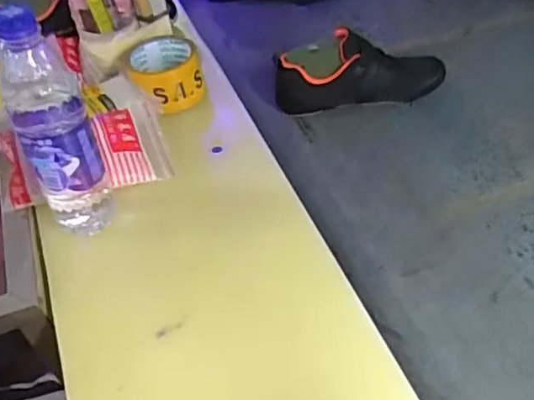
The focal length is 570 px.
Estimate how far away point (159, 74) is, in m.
0.692
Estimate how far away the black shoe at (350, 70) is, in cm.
80.1
